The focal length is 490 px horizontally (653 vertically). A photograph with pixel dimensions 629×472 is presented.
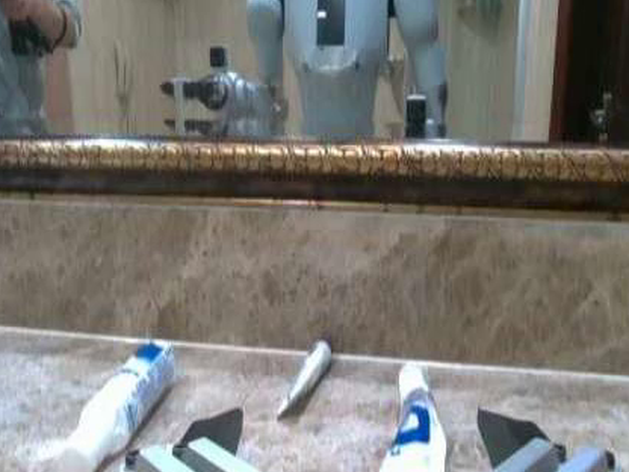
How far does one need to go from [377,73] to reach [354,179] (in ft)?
2.86

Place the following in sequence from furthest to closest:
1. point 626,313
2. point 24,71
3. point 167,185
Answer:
point 24,71, point 167,185, point 626,313

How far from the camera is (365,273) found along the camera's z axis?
53.0cm

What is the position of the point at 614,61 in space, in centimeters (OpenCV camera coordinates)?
(84.3, -36.8, 135.1)

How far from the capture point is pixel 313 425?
43.2 cm

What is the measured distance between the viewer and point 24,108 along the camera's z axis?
5.038 feet

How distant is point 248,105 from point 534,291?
0.98 m

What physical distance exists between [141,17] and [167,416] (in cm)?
243.1

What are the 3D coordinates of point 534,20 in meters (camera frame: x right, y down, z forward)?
(0.819, -0.600, 1.809)

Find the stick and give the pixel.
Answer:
(304, 375)

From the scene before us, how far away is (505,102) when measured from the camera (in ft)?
8.20

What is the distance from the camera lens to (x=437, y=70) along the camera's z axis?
1.29 m

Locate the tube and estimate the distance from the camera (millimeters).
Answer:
[120, 410], 398 millimeters

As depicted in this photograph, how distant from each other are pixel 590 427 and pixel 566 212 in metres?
0.16

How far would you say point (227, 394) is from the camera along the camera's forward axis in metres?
0.48

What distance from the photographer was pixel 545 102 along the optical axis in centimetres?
174.5

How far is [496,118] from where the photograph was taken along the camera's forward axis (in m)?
2.53

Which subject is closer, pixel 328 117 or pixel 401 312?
pixel 401 312

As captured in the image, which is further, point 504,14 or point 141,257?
point 504,14
